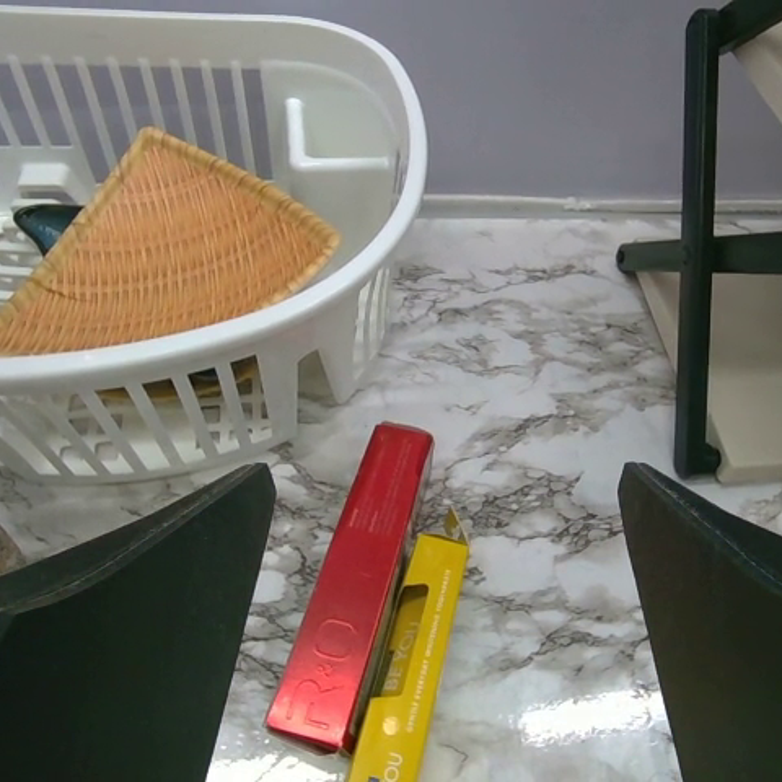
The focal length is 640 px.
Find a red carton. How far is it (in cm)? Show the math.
Pixel: (334, 660)
Edges: (306, 742), (411, 428)
Apparent size = √((411 − 306)² + (742 − 428)²) = 331 px
True size ≈ 18.5 cm
Depth = focal length × true size / apparent size = 640 × 18.5 / 331 = 35.8 cm
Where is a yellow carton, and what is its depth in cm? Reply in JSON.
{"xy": [388, 753], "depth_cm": 31.6}
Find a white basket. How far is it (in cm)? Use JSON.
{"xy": [302, 101], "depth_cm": 51.3}
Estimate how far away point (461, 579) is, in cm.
37.2
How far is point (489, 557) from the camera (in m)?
0.422
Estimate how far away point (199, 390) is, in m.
0.356
